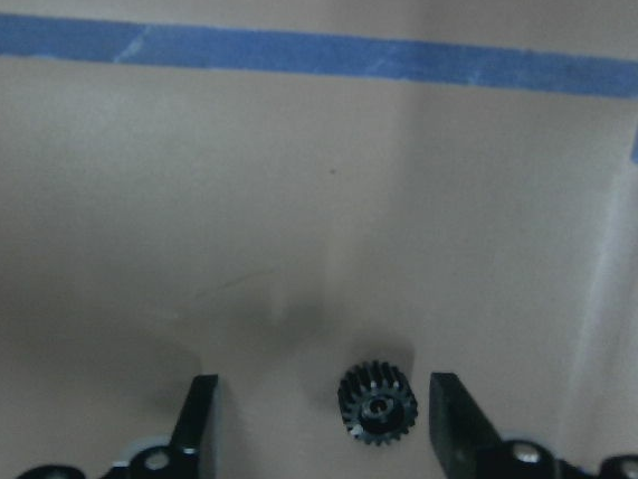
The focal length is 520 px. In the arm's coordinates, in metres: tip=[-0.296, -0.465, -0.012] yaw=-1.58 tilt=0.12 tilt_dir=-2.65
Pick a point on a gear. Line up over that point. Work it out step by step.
Gear: at (378, 401)
Spot straight below the gripper: (323, 398)
Offset right in the picture ≈ 0.015 m
Offset up in the picture ≈ 0.005 m
Picture right, in the arm's axes = (cos(yaw), sin(yaw)) = (cos(-1.58), sin(-1.58)) = (-0.009, -1.000)
Picture up, in the arm's axes = (-sin(yaw), cos(yaw)) = (1.000, -0.009)
Move = offset right × picture right + offset up × picture up = 0.015 × (-0.009, -1.000) + 0.005 × (1.000, -0.009) = (0.005, -0.015) m
Goal = tip + move = (-0.296, -0.465) + (0.005, -0.015) = (-0.291, -0.480) m
Length of the move = √(0.005² + (-0.015)²) = 0.016 m
Lined up already (within 0.02 m)? 0.016 < 0.02, so yes
